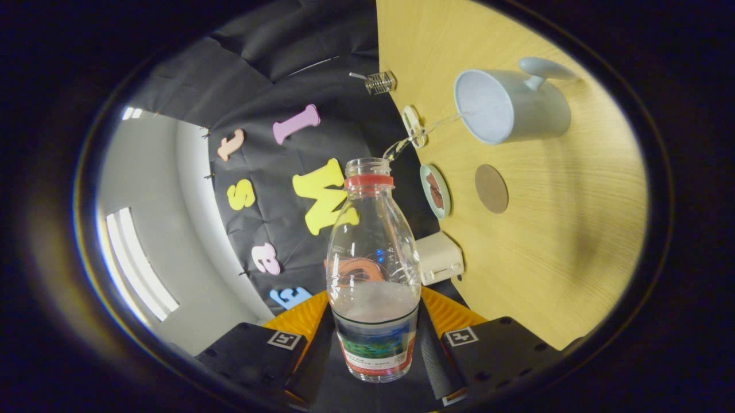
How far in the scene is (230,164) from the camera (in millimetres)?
947

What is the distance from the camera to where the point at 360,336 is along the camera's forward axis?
8.8 centimetres

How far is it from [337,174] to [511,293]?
0.827 metres

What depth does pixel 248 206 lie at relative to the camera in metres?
0.985

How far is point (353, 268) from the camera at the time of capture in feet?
0.303

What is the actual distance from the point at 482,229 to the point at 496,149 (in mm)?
219

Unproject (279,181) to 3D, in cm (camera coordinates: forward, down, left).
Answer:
(91.1, -19.9, 49.6)

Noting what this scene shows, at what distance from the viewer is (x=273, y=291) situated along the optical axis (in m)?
1.100

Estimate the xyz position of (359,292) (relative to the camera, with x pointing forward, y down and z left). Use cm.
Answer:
(9.1, 4.8, 0.7)

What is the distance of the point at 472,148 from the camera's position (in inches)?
10.91

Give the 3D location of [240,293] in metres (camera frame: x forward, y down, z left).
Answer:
(1.244, 0.830, 1.203)

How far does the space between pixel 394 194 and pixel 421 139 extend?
0.338 metres

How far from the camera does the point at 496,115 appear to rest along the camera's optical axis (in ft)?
0.309

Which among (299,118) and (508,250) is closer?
(508,250)

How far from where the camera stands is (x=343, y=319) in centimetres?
9.2

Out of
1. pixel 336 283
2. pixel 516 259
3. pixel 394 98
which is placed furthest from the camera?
pixel 394 98

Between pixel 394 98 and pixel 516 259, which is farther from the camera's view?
pixel 394 98

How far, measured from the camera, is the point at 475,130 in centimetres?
12.3

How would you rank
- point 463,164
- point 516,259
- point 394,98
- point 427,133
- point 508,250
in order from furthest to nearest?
1. point 394,98
2. point 427,133
3. point 463,164
4. point 508,250
5. point 516,259

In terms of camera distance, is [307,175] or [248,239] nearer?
[307,175]

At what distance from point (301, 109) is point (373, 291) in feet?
3.433

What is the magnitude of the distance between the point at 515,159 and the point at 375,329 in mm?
251

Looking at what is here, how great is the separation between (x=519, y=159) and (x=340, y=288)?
244mm
